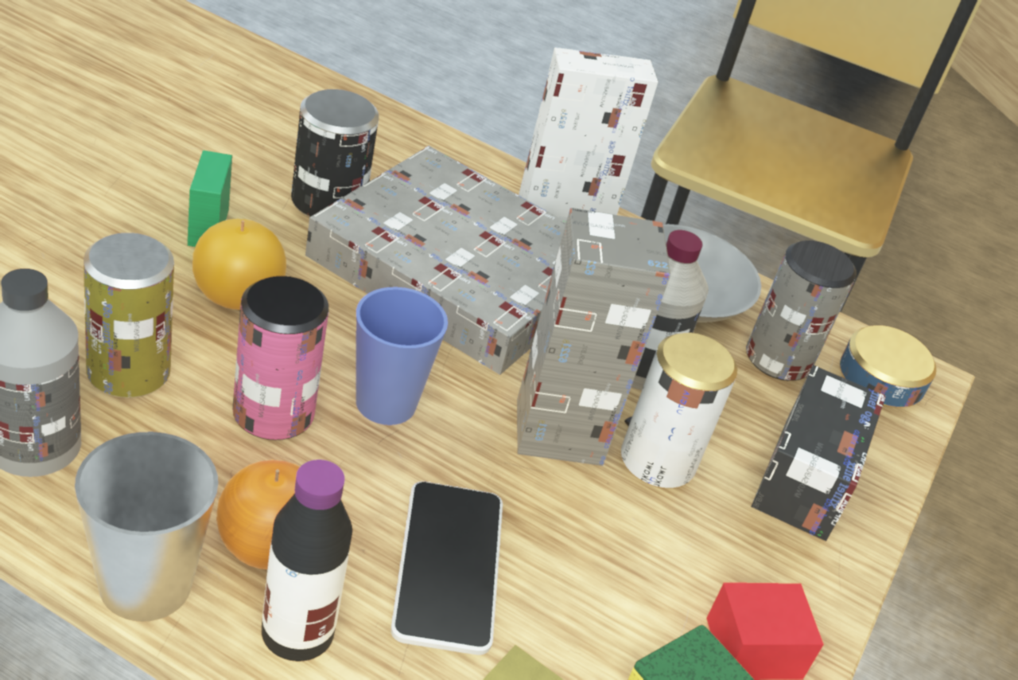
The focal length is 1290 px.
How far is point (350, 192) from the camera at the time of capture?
4.050 ft

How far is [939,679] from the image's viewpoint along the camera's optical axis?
84.84 inches

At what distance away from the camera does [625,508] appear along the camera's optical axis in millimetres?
1049

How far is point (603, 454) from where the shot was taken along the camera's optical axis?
1070 millimetres

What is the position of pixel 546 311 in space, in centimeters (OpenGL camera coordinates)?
(3.0, 2.2, -102.5)

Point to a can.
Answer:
(889, 365)

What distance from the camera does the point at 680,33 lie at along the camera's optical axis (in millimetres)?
3772

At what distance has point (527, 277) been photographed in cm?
117.7

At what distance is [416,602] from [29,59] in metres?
0.790

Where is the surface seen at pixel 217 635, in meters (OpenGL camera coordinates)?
(-0.200, -0.202, -0.885)

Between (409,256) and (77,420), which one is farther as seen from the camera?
(409,256)

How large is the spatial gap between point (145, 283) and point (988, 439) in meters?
2.124

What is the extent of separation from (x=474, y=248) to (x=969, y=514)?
162.7 centimetres

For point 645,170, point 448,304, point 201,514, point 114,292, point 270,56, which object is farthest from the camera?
point 645,170

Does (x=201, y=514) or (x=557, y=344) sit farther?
(x=557, y=344)

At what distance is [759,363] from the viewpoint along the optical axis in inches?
47.51

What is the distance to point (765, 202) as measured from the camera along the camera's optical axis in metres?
2.294

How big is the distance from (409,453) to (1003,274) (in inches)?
97.01
